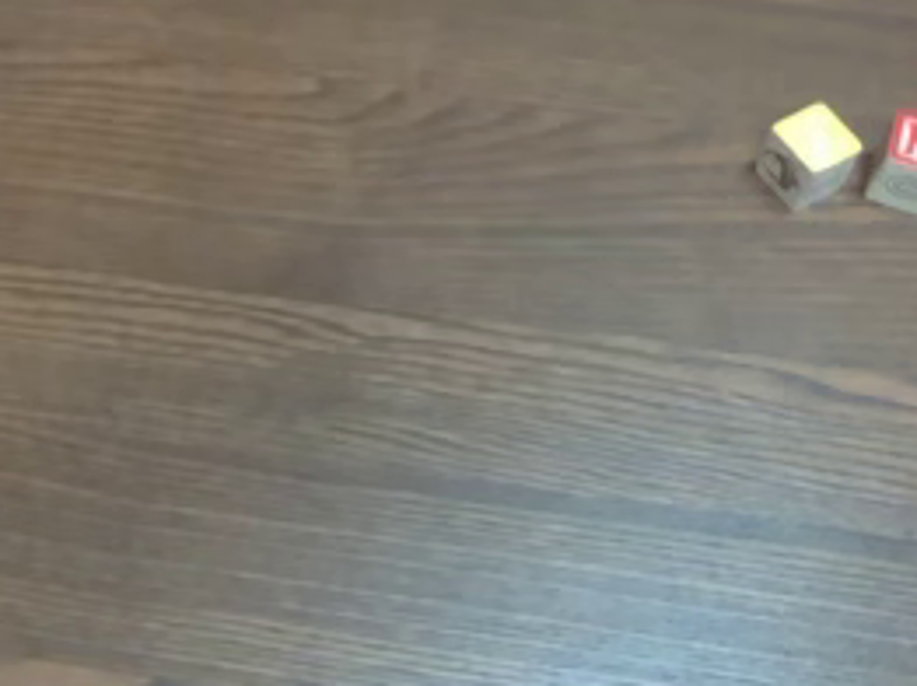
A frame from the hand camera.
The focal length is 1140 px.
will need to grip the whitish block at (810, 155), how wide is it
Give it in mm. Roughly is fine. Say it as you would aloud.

Forty millimetres

